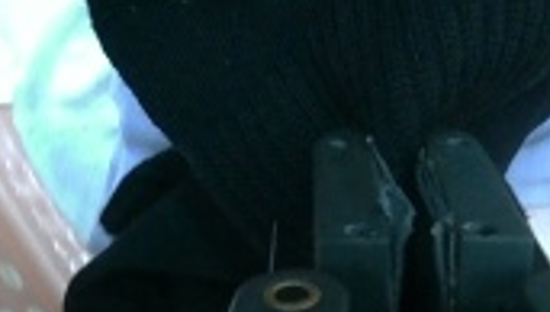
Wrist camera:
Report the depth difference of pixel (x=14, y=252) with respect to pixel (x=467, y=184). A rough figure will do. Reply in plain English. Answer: The camera's distance to pixel (x=14, y=252) is greater than its distance to pixel (x=467, y=184) by 5 inches.
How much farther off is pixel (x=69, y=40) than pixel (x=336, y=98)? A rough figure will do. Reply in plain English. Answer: Pixel (x=69, y=40) is more remote from the camera than pixel (x=336, y=98) by 3 inches.
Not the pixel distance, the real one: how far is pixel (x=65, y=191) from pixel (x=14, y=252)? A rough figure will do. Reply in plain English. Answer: In the real scene, pixel (x=65, y=191) and pixel (x=14, y=252) are separated by 1 inch, point to point.
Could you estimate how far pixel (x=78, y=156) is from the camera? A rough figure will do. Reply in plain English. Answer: Pixel (x=78, y=156) lies at roughly 8 inches from the camera.
